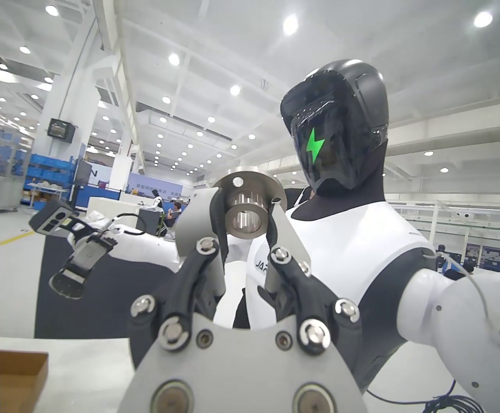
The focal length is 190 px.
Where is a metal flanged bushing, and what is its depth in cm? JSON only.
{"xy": [249, 191], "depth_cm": 13.1}
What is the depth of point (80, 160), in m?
4.542
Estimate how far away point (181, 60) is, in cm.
449.9
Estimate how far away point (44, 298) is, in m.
0.947
